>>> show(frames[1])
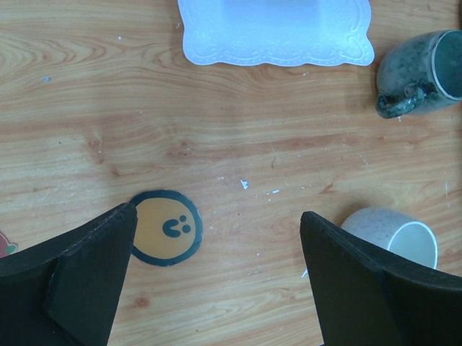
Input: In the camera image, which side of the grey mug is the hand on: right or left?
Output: left
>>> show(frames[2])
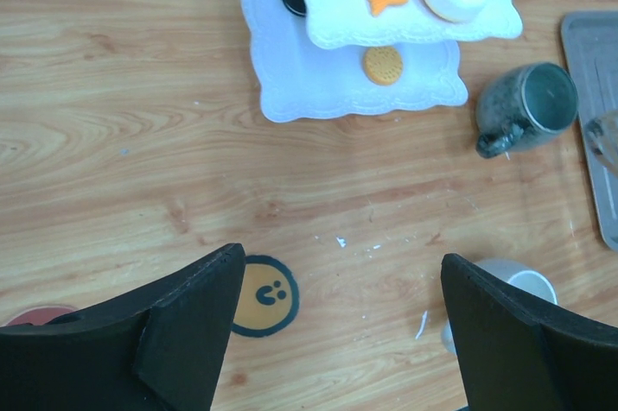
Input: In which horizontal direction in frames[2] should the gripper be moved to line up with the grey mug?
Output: right
